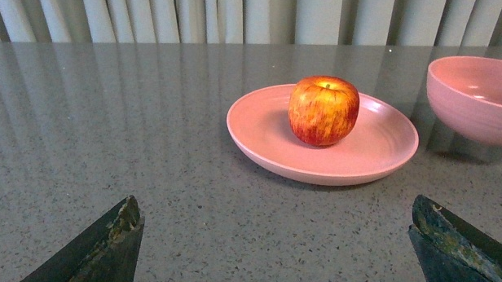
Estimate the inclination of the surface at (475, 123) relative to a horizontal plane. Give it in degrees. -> Roughly 77°.
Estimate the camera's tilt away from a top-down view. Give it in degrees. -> Roughly 59°.
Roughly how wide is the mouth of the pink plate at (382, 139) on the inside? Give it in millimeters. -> Roughly 180 millimeters.
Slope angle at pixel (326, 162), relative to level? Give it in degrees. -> Roughly 2°.
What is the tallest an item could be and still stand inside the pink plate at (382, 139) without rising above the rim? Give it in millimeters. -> Roughly 24 millimeters.
